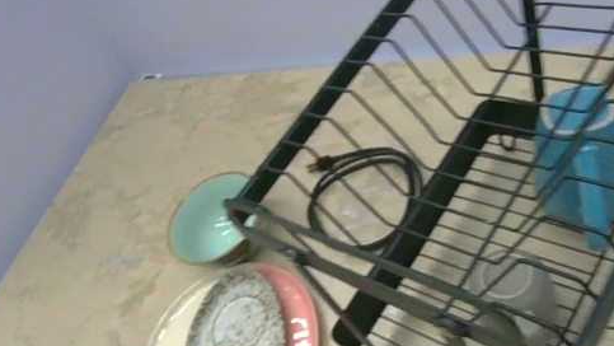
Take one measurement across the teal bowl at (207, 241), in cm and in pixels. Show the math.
Real size ≈ 10.0 cm
Edge pixels: (205, 180), (214, 264)
Size in the image = sqrt((214 - 205)^2 + (264 - 180)^2) = 84 px
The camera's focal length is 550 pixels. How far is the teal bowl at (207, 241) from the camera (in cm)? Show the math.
Distance = focal length * real size / size in the image = 550 * 10.0 / 84 = 65.5 cm
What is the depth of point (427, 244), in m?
0.550
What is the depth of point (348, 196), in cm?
62.9
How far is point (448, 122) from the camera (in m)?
0.628
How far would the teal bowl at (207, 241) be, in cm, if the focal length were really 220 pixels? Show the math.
Distance = focal length * real size / size in the image = 220 * 10.0 / 84 = 26.2 cm
